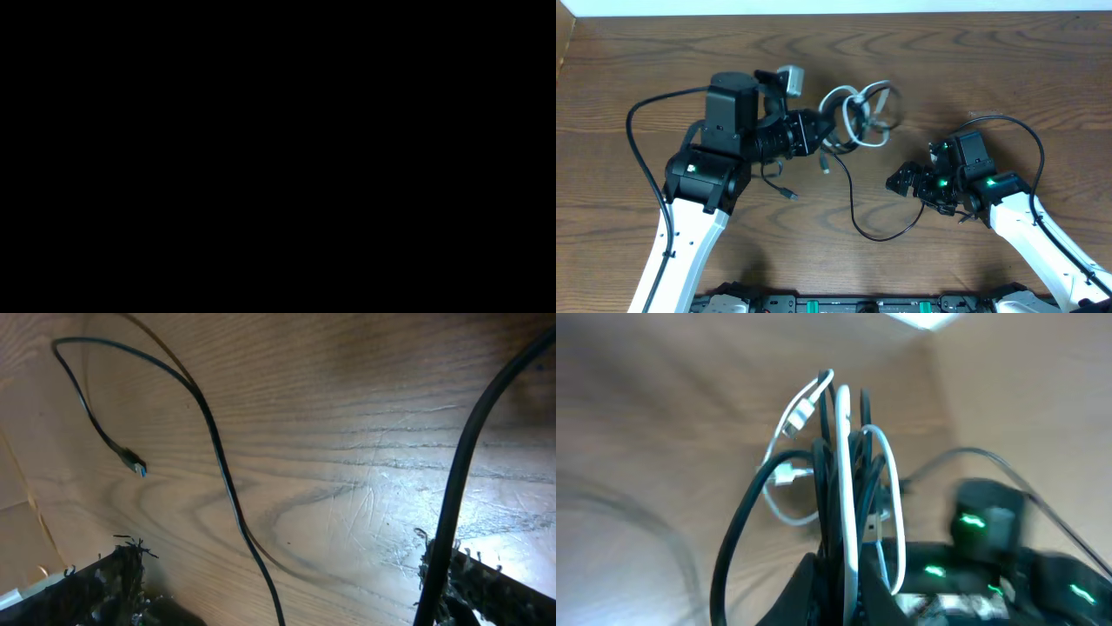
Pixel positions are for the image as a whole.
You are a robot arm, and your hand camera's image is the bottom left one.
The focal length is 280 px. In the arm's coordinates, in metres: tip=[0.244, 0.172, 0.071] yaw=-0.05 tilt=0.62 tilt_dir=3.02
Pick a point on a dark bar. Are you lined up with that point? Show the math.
Dark bar: pixel (465, 461)
Going straight down, the gripper lands at: (364, 484)
Error right in the picture ≈ 0.045 m
Error up in the picture ≈ 0.024 m
Picture right, in the arm's axes = (cos(yaw), sin(yaw)) = (cos(-0.05), sin(-0.05)) = (0.999, -0.050)
Picture up, in the arm's axes = (-sin(yaw), cos(yaw)) = (0.050, 0.999)
Move = error right × picture right + error up × picture up = 0.045 × (0.999, -0.050) + 0.024 × (0.050, 0.999) = (0.046, 0.022) m
Target = tip + move = (0.244, 0.172) + (0.046, 0.022) = (0.290, 0.194) m
Distance to move = √(0.046² + 0.022²) = 0.051 m
Lined up (within 0.02 m)? 0.051 ≥ 0.02, so no
